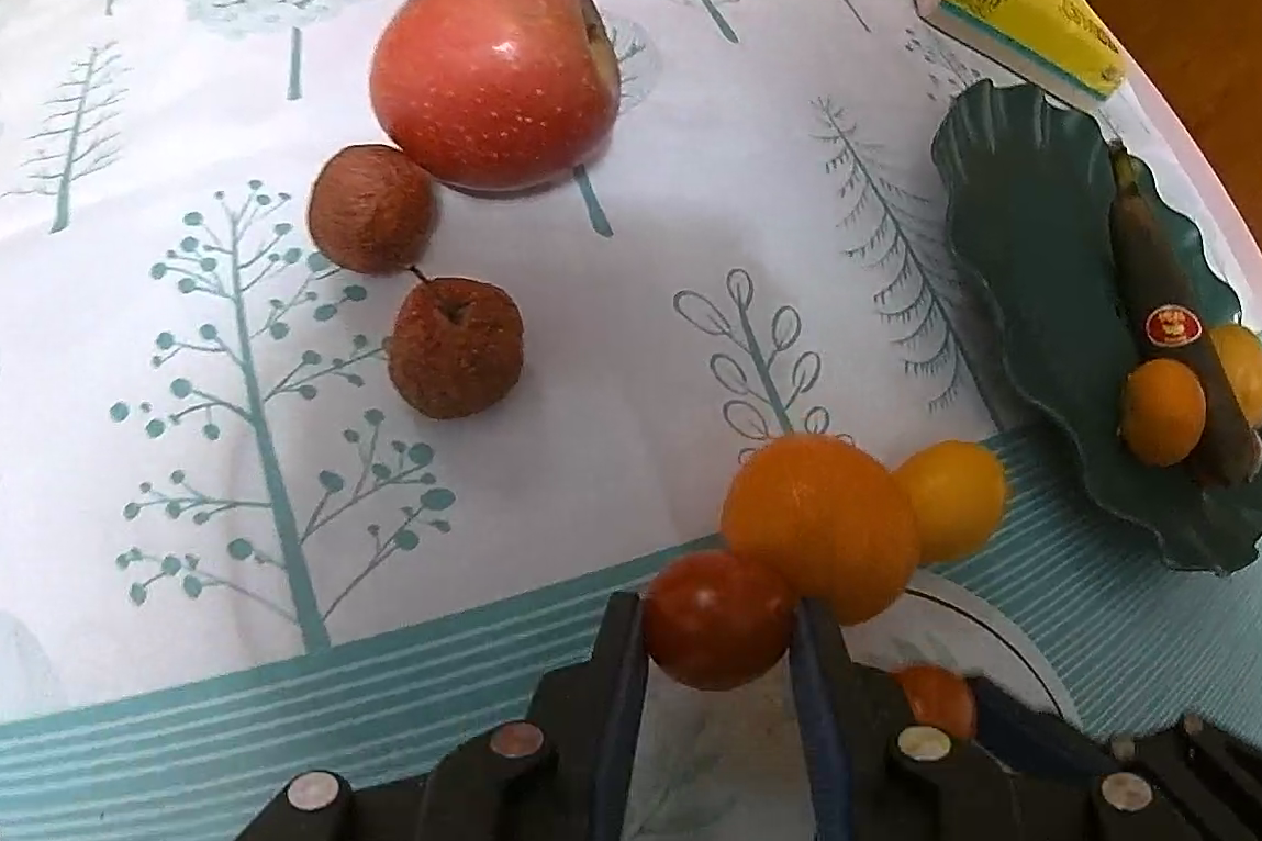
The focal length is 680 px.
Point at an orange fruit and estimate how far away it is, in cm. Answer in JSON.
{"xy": [812, 505], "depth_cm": 12.7}
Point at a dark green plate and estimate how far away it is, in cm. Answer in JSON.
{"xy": [1026, 164], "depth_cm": 26.8}
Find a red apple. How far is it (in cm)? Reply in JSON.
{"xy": [494, 74], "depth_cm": 12.6}
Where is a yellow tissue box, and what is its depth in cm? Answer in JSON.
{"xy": [1019, 10], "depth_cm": 28.9}
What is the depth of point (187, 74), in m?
0.147
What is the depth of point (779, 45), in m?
0.248
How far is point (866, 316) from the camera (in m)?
0.206
